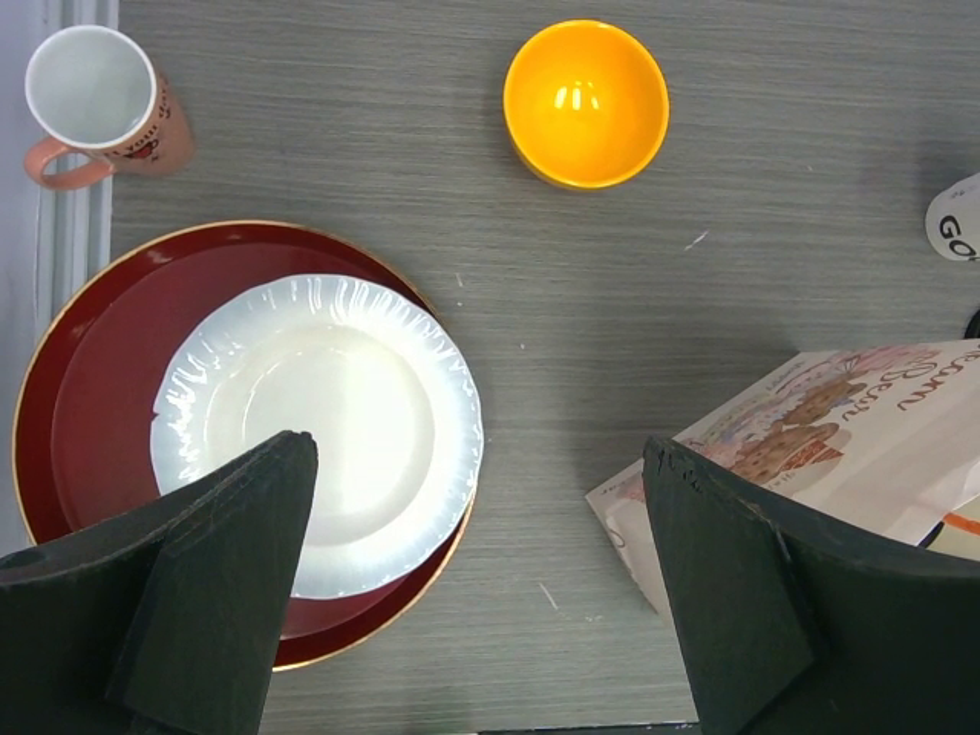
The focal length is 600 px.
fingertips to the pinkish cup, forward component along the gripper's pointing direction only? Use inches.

Approximately 10.5 inches.

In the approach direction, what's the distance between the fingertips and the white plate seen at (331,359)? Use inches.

The white plate: 7.4 inches.

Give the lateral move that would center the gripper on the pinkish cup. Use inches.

Looks like 8.8 inches to the left.

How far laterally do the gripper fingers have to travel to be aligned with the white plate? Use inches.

Maybe 4.1 inches to the left.

